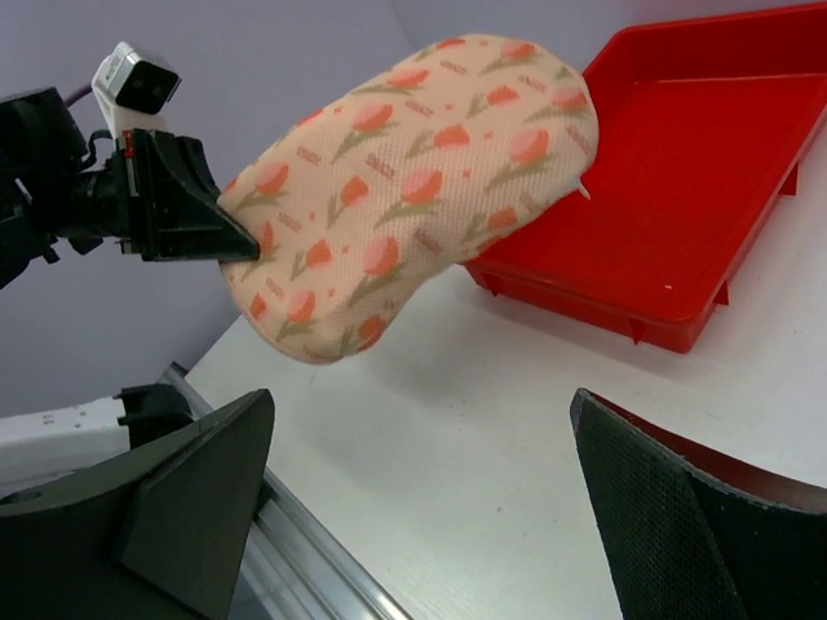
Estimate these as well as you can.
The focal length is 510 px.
estimated width of the little pale pink fabric at (437, 158):
6 inches.
depth to the little pale pink fabric at (437, 158):
13 inches.
length of the little pale pink fabric at (437, 158):
12 inches.
real distance the little pale pink fabric at (437, 158) to the red tray at (711, 103):
19 inches.
